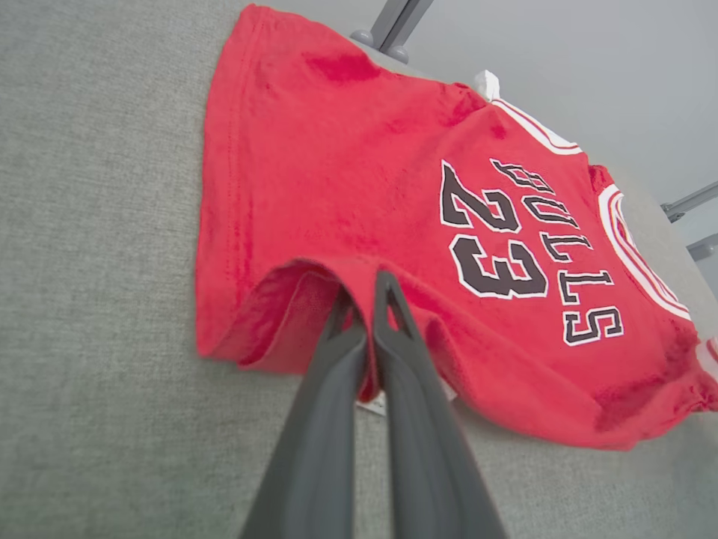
**How far is pixel [143, 425] to pixel [421, 138]? Use mm. Return JSON.**
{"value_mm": 227}

**What depth would a depth sensor at the camera report for pixel [46, 506]? Use mm. Return JSON.**
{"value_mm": 104}

**Could you estimate how far pixel [591, 75] is from the camera? Use mm. Return JSON.**
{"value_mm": 652}

**What's the distance to pixel [195, 456] from the camera position? Use mm. Return JSON.**
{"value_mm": 124}

**Please tell me the depth of pixel [444, 204] as seen from the camera. Use mm. Return JSON.**
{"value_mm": 233}

**pixel [143, 425] vs pixel [421, 138], which is further away
Return JSON.**
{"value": "pixel [421, 138]"}

